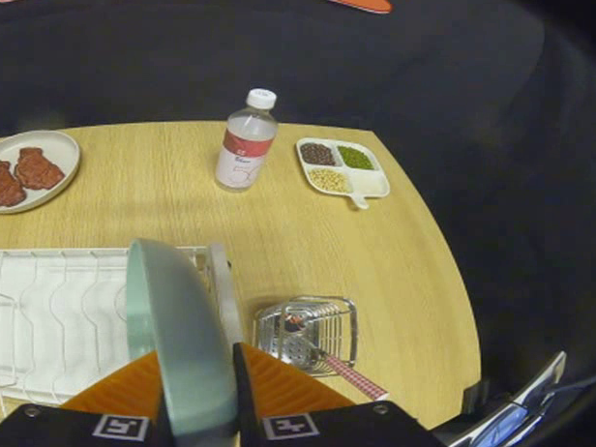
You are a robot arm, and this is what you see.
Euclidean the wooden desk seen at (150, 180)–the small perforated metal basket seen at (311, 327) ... 31.0 cm
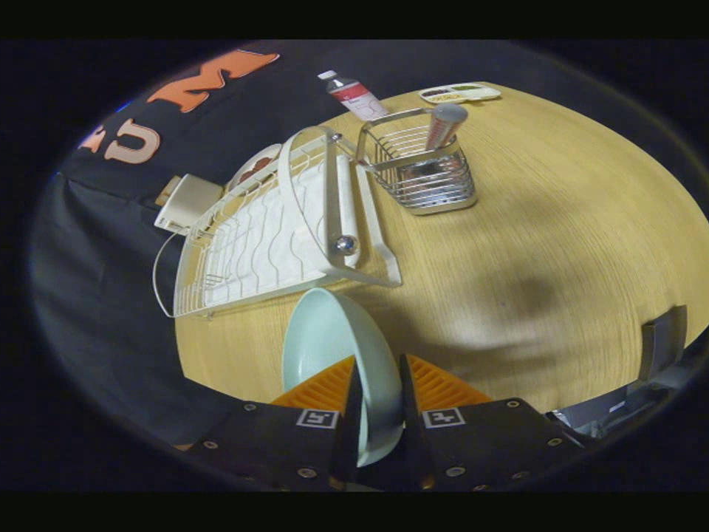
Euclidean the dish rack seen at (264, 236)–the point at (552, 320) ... 41.5 cm
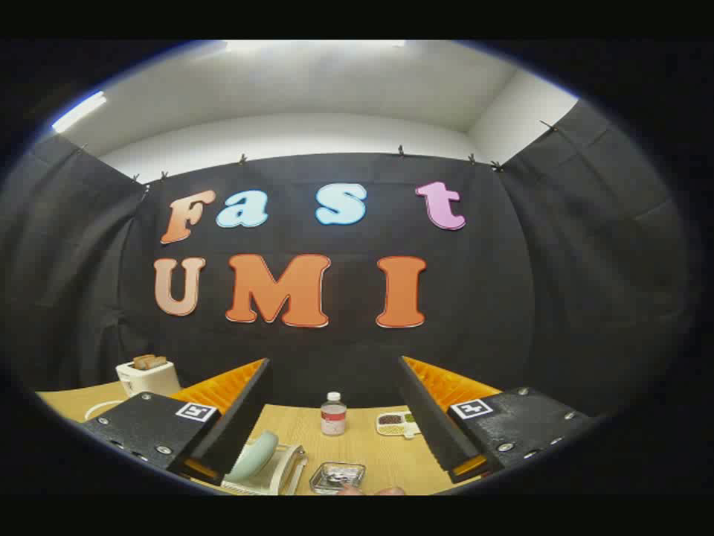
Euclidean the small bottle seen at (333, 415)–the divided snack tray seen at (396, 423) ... 23.6 cm
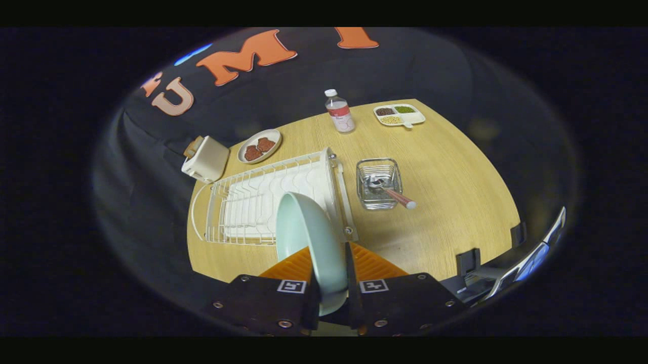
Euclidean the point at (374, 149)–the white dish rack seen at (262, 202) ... 36.0 cm
